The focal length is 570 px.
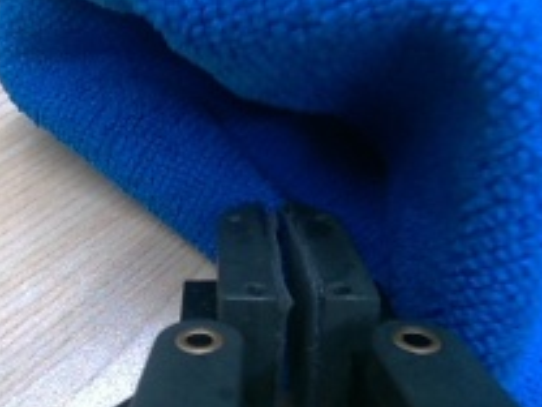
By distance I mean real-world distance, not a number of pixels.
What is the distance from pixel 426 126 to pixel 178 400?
0.048m

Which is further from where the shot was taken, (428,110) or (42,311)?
(42,311)

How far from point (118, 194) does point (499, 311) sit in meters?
0.080

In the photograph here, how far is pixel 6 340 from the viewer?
0.336 feet

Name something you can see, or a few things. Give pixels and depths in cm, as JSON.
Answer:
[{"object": "cloth", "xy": [509, 103], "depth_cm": 6.8}]

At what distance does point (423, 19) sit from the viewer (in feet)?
0.217

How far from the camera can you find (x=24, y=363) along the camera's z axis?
0.101 metres

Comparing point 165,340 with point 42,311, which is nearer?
point 165,340

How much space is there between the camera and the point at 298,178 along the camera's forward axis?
0.103 meters

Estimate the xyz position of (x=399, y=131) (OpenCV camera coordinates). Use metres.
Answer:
(0.018, -0.010, 0.084)

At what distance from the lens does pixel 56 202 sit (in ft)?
0.391

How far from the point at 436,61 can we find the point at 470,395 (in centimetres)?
3.8

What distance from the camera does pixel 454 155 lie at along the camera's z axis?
0.075 metres

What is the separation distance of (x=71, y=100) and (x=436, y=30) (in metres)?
0.061

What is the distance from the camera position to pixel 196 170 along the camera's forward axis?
0.097 meters

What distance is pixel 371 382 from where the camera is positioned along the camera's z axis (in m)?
0.071

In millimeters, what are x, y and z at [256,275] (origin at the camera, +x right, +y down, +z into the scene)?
(-2, 10, 80)

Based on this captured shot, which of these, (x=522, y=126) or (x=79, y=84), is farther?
(x=79, y=84)
